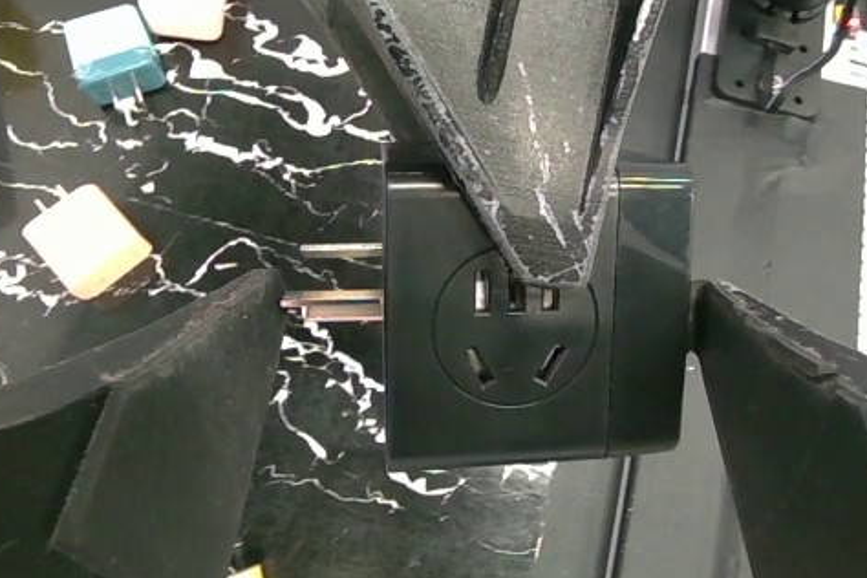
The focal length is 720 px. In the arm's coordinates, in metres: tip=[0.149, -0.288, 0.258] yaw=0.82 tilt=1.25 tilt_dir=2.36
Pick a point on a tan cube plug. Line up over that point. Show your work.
Tan cube plug: pixel (83, 236)
Going straight down, the gripper lands at: (492, 300)
Gap right in the image ≈ -0.188 m
Gap up in the image ≈ 0.079 m
Image right, in the arm's axes = (cos(yaw), sin(yaw)) = (cos(0.82), sin(0.82)) = (0.682, 0.731)
Image up, in the arm's axes = (-sin(yaw), cos(yaw)) = (-0.731, 0.682)
Move = gap right × image right + gap up × image up = -0.188 × (0.682, 0.731) + 0.079 × (-0.731, 0.682) = (-0.186, -0.084) m
New position = tip + move = (0.149, -0.288) + (-0.186, -0.084) = (-0.037, -0.372) m
Distance to move = √((-0.186)² + (-0.084)²) = 0.204 m
Lined up before moving (within 0.02 m)? 0.204 ≥ 0.02, so no
